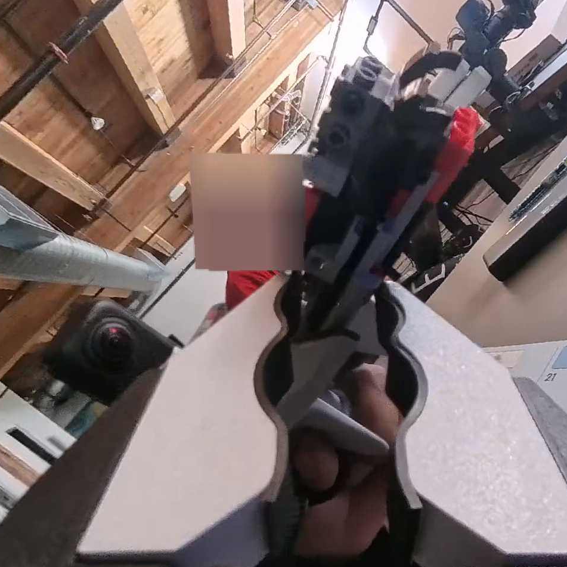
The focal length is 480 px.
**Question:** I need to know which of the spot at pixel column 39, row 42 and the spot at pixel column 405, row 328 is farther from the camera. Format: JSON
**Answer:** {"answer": "spot at pixel column 39, row 42"}

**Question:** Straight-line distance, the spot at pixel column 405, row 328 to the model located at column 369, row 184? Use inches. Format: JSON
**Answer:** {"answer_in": 1.4}

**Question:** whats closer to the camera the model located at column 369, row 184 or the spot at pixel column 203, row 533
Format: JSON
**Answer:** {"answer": "spot at pixel column 203, row 533"}

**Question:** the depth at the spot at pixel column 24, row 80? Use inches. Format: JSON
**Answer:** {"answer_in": 128.4}

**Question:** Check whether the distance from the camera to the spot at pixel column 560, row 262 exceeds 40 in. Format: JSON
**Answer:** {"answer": false}

